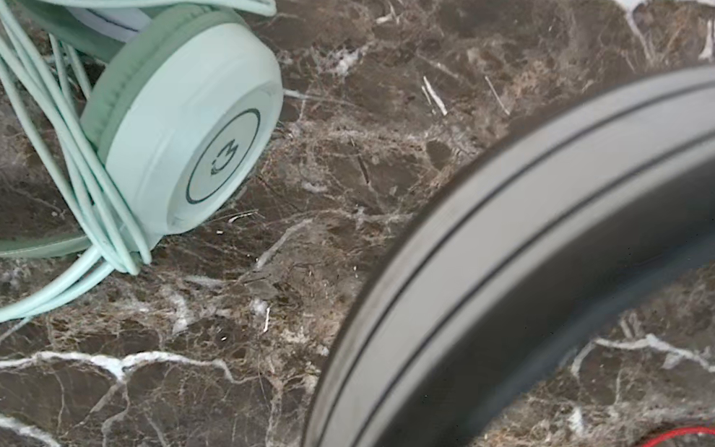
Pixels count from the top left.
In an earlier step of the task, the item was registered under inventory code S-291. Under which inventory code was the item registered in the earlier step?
The item was registered under inventory code S-291.
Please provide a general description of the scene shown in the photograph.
A pair of mint-green headphones with a bundled cable of a similar colour lies at the upper left on a brown, white-veined surface. A large, curved grey and black object with dark lines along it occupies the right side. Part of a red curved edge is visible in the lower right corner.
Pixel 451,246 or pixel 113,322: which one is nearer the camera?
Pixel 451,246, by the look of it.
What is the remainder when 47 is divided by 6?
The remainder is 5.
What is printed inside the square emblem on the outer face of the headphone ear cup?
The emblem is circular, not square; it contains a dark logo.
Depth reading at the mint-green headphones at 149,106 in meters?
The mint-green headphones at 149,106 sit about 0.176 m away.
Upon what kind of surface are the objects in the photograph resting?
A brown, marble-patterned surface with white veins
